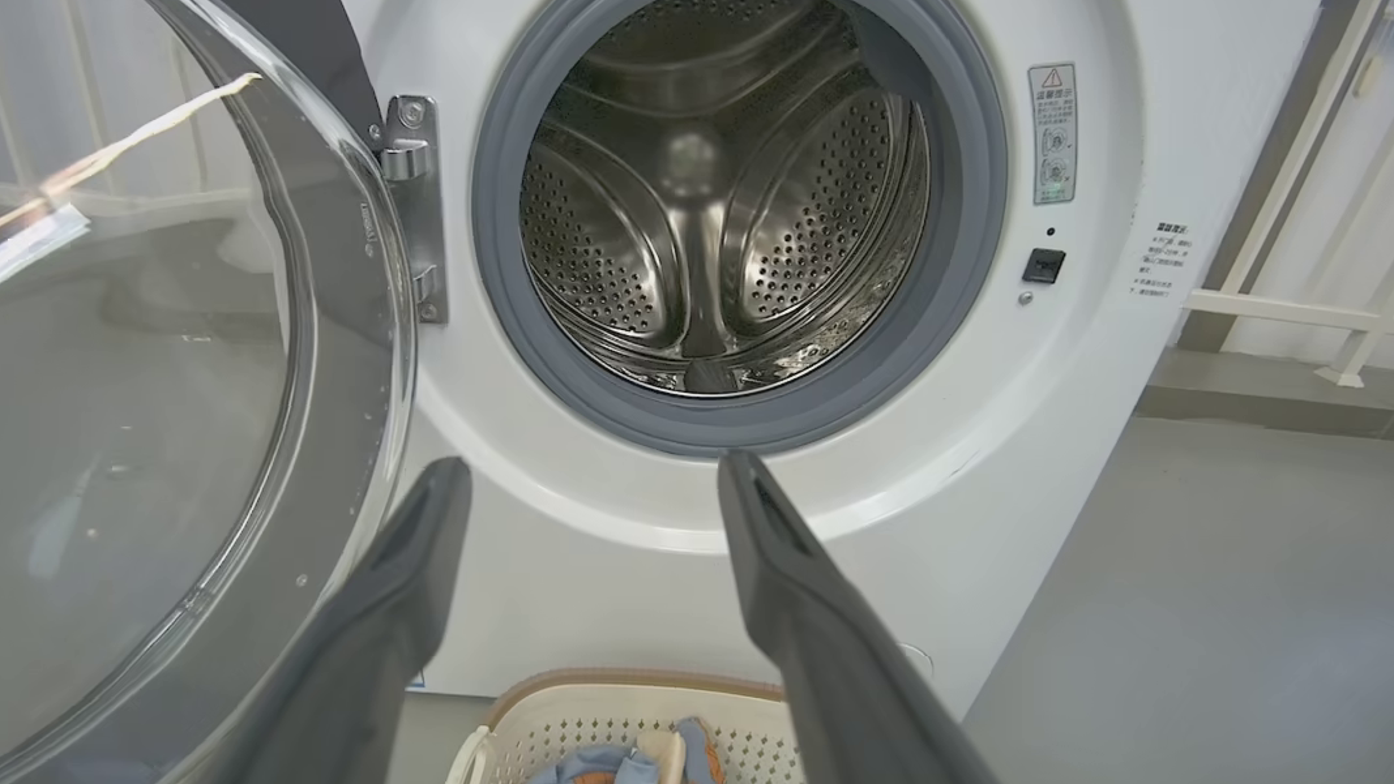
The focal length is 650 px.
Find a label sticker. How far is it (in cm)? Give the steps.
Position in the image: (1057, 76)
Edge pixels: (1051, 66), (1057, 202)
Span in the image = √((1057 - 1051)² + (202 - 66)²) = 136 px
Physical span ≈ 7.7 cm
Distance from the camera = focal length × physical span / span in the image = 650 × 7.7 / 136 = 36.8 cm
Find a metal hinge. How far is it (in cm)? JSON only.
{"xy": [407, 154], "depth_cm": 35.0}
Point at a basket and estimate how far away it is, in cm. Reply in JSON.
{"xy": [564, 711], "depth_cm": 47.9}
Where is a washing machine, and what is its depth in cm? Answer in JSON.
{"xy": [680, 183], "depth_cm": 67.6}
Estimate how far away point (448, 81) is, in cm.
35.1
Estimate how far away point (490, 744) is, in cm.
43.7
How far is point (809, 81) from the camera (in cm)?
62.4
